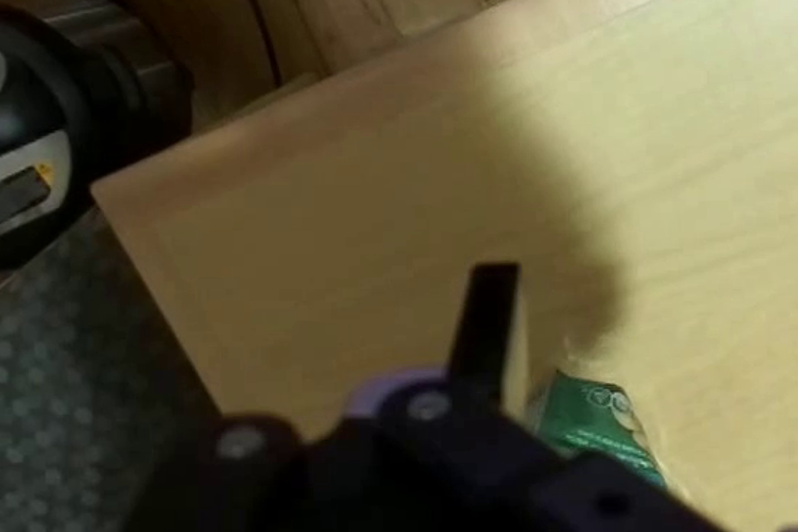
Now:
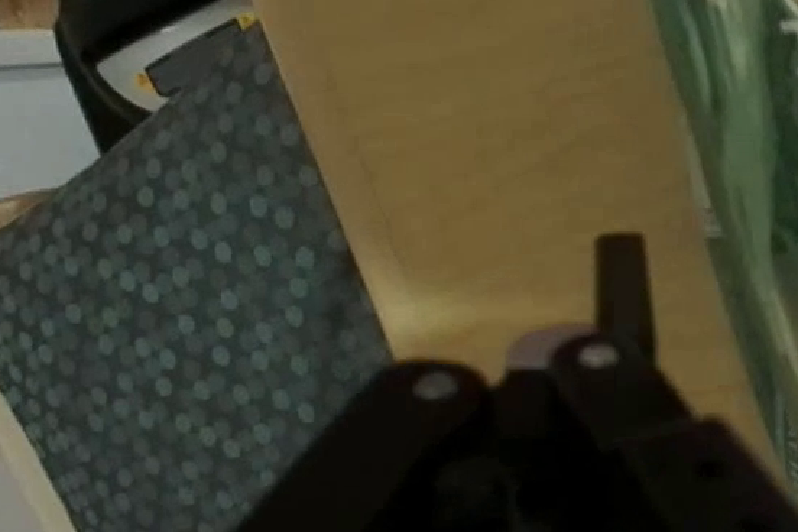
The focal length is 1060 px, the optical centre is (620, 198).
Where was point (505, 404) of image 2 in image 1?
on the gripper
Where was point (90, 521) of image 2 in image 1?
out of view
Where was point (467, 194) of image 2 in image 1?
hidden
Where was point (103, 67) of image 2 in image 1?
out of view
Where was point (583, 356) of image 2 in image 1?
on the gripper
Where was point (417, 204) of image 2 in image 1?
hidden
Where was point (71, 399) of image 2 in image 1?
out of view
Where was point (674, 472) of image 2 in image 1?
on the gripper
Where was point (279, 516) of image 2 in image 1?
on the gripper
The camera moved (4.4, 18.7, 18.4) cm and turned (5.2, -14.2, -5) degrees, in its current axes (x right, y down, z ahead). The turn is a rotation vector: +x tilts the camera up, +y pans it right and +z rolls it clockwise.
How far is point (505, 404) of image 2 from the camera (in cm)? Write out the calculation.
In image 1: it moves with the camera, so can't triangulate
Estimated depth ≈ 12.5 cm
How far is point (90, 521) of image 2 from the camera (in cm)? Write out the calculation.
In image 1: out of view, so can't triangulate
Estimated depth ≈ 78.8 cm
